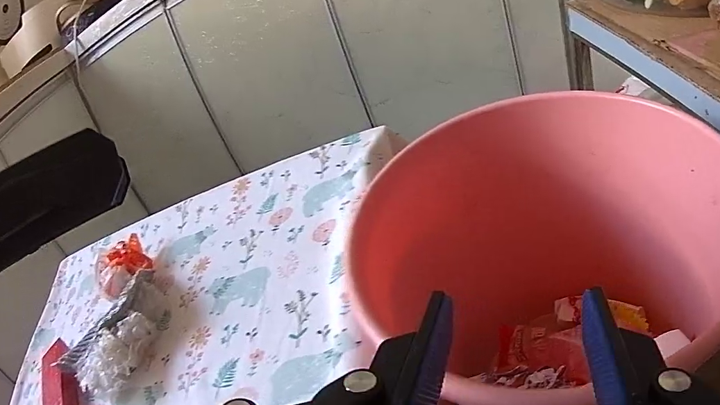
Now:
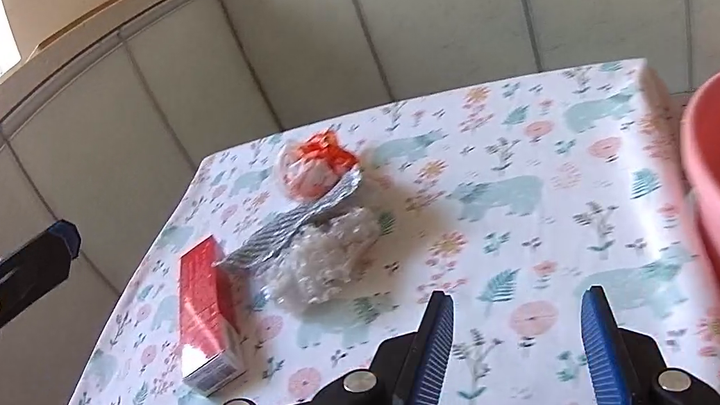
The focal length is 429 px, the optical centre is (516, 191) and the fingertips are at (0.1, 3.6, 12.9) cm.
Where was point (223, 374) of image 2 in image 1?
out of view
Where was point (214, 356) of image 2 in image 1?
out of view
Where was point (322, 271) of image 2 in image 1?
[112, 367]
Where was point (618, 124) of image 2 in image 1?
[338, 204]
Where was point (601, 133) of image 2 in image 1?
[325, 215]
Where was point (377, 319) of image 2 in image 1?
out of view
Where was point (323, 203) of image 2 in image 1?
[111, 309]
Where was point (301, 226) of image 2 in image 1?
[99, 330]
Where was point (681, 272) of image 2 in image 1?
[341, 360]
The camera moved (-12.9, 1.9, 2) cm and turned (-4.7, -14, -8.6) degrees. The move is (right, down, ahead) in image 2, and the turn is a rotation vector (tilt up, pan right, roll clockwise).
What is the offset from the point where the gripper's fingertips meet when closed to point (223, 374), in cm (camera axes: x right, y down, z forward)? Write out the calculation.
Same point in image 1: out of view, so can't triangulate
Depth by eye ~ 19.7 cm
Right of the camera ~ -17.7 cm
Down from the camera ~ 11.1 cm
From the fingertips = (right, down, depth) - fingertips = (-17.7, 11.1, 19.7) - (0.1, 3.6, 12.9) = (-17.8, 7.5, 6.8) cm
Between the fingers? no
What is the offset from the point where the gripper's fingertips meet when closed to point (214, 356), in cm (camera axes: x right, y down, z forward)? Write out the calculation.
Same point in image 1: out of view, so can't triangulate
Depth by eye ~ 19.2 cm
Right of the camera ~ -17.7 cm
Down from the camera ~ 9.7 cm
From the fingertips = (right, down, depth) - fingertips = (-17.7, 9.7, 19.2) - (0.1, 3.6, 12.9) = (-17.8, 6.1, 6.3) cm
Between the fingers? no
